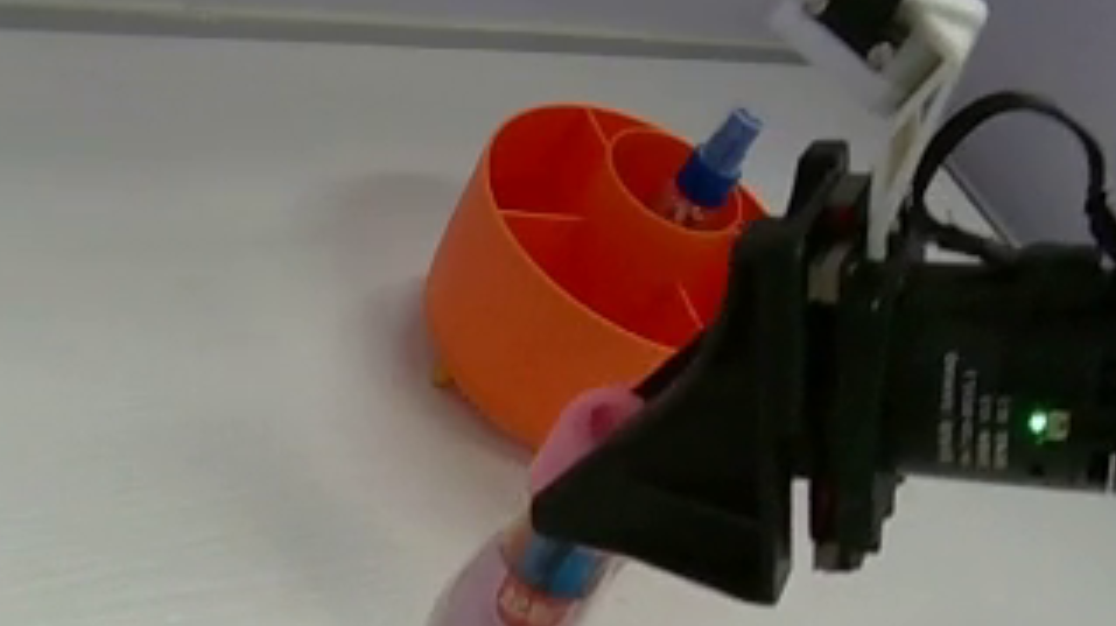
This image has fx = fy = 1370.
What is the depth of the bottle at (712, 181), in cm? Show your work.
Actual size ~ 4.8 cm
Opposite edges: (680, 222), (758, 124)
Size in pixels = sqrt((758 - 680)**2 + (222 - 124)**2) = 125 px
Depth = focal length * actual size / size in pixels = 1370 * 4.8 / 125 = 52.6 cm
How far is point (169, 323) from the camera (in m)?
0.56
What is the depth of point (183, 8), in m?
0.71
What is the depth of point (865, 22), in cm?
31.0
